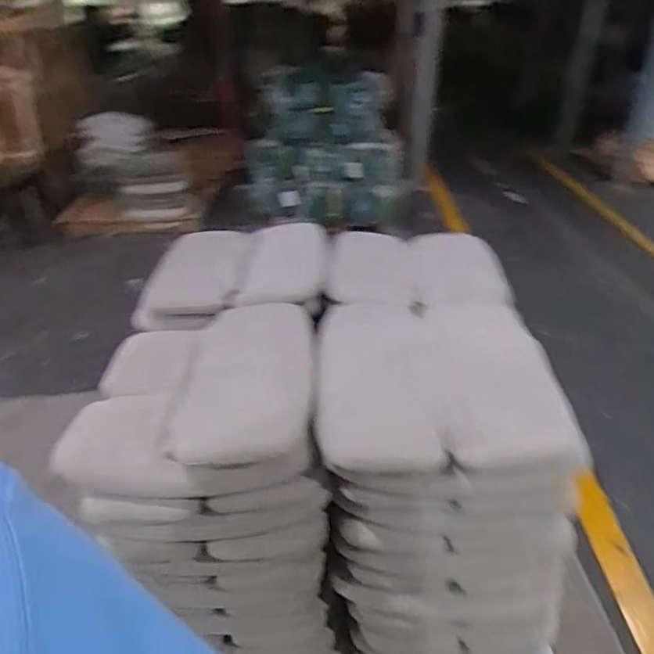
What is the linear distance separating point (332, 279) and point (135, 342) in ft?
1.682

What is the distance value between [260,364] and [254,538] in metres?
0.308

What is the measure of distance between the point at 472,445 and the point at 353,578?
39.6 cm

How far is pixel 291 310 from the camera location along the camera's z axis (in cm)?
110.4

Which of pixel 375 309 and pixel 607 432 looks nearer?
pixel 375 309

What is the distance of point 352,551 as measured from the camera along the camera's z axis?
37.86 inches

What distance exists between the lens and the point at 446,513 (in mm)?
870

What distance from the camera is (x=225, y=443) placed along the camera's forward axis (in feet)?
2.709

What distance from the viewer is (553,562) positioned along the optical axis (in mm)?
903

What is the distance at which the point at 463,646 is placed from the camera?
1055 millimetres

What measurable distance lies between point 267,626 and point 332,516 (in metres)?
0.304

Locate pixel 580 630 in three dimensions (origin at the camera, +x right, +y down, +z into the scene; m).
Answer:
(0.621, 0.741, 1.260)

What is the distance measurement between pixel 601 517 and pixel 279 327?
1323 millimetres

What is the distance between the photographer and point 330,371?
0.921m

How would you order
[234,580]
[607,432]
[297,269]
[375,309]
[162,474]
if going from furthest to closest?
[607,432], [297,269], [375,309], [234,580], [162,474]

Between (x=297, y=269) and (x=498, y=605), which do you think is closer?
(x=498, y=605)

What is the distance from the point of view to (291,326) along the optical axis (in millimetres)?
1064

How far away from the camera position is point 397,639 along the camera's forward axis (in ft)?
3.431

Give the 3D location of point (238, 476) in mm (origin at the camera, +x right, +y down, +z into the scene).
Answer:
(-139, 236, 813)

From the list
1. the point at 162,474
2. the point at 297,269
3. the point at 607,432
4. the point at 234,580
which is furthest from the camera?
the point at 607,432

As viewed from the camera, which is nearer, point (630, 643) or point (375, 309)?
point (375, 309)

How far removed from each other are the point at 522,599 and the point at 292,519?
17.98 inches

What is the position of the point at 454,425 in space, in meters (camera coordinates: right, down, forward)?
(0.203, 0.157, 0.819)
